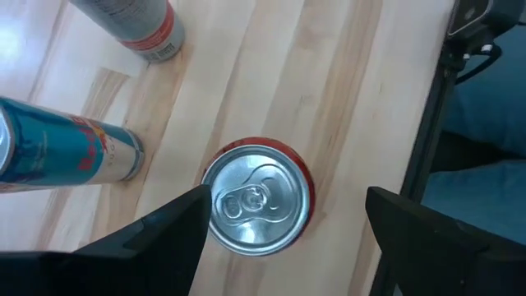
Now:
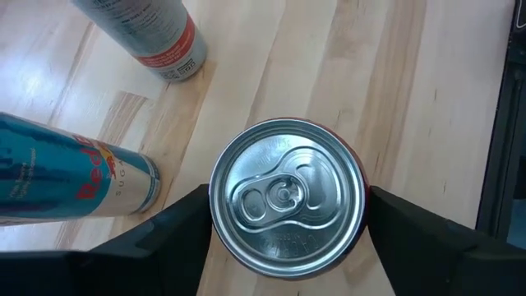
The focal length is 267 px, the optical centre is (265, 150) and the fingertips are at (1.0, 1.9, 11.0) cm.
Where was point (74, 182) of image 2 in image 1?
[75, 156]
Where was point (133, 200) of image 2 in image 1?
[121, 169]
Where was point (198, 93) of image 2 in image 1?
[177, 74]
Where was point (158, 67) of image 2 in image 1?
[140, 50]
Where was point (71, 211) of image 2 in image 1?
[73, 180]
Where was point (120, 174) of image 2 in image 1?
[110, 149]
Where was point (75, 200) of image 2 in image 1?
[76, 170]
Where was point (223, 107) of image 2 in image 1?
[199, 89]
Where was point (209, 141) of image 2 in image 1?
[188, 118]
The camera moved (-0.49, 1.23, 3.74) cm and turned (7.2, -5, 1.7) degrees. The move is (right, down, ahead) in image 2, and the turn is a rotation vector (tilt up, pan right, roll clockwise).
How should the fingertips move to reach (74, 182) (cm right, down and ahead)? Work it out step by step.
Match in image 1: (75, 156)
Lens distortion: small
With the camera's turn undone = (75, 156) rotated by (-7.2, 5, -1.7) degrees = (107, 194)
Disparity in x = 107 - 74 = 33 px
Pixels from centre = 107 - 265 = -158 px
Depth = (focal length · move right - pixels from centre · move ahead) / disparity = (267 · (-0.49) - (-158) · 3.74) / 33 = (-130.83 - (-590.92)) / 33 = 460.09 / 33 = 13.9 cm
Right of the camera ≈ -10.1 cm
Down from the camera ≈ 1.7 cm
Offset = (right, down, depth) - fingertips = (-10.1, 1.7, 13.9) - (1.0, 1.9, 11.0) = (-11.1, -0.2, 2.9) cm
Is that point where the fingertips would close? no
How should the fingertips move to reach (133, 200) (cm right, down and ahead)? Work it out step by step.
Match in image 1: (121, 169)
Lens distortion: small
With the camera's turn undone = (121, 169) rotated by (-7.2, 5, -1.7) degrees = (149, 206)
Disparity in x = 149 - 133 = 16 px
Pixels from centre = 149 - 265 = -116 px
Depth = (focal length · move right - pixels from centre · move ahead) / disparity = (267 · (-0.49) - (-116) · 3.74) / 16 = (-130.83 - (-433.84)) / 16 = 303.01 / 16 = 18.9 cm
Right of the camera = (x - centre x) · depth / focal length = (133 - 265) · 18.9 / 267 = -9.3 cm
Down from the camera = (y - centre y) · depth / focal length = (200 - 150) · 18.9 / 267 = 3.5 cm
Offset = (right, down, depth) - fingertips = (-9.3, 3.5, 18.9) - (1.0, 1.9, 11.0) = (-10.3, 1.6, 7.9) cm
Is that point where the fingertips would close? no
